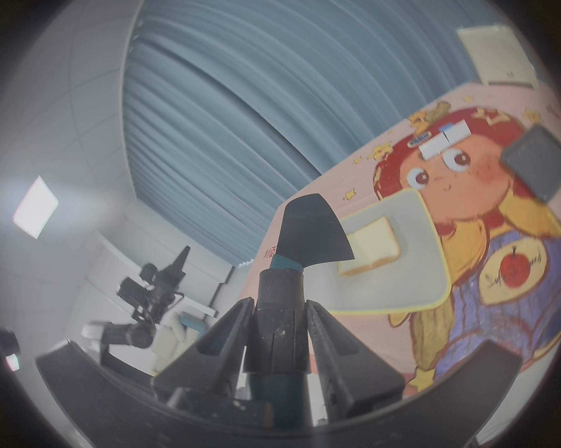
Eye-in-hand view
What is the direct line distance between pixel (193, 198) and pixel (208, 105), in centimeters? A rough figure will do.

about 127 cm

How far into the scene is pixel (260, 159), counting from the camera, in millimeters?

about 1158 mm

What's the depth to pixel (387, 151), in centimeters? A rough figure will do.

about 33 cm

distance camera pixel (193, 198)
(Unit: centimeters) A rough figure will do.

about 187 cm

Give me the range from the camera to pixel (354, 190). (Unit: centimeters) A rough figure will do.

about 35 cm

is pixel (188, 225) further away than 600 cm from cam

nope

